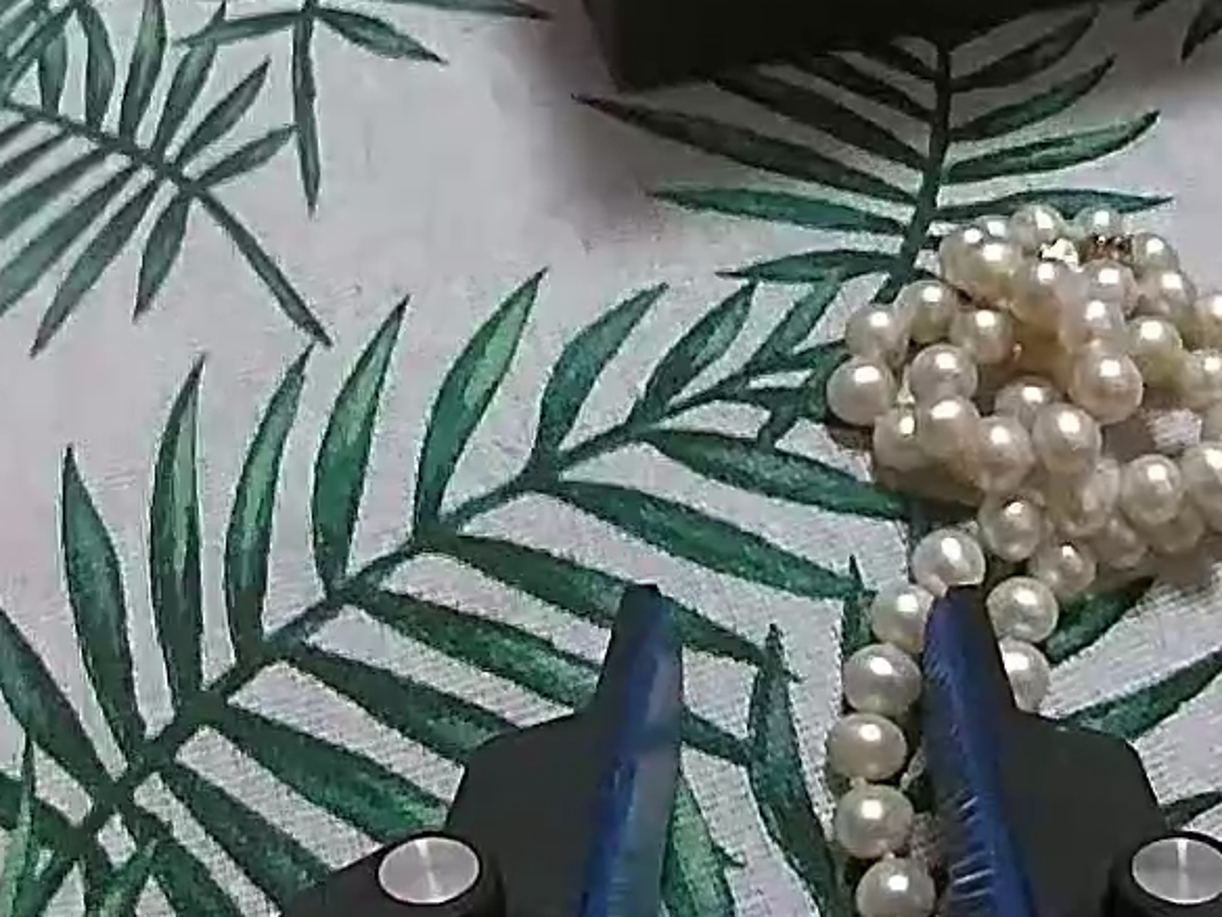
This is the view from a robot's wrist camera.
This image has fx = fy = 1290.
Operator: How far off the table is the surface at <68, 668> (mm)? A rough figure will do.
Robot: Around 0 mm
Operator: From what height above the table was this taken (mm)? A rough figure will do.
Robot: Around 126 mm
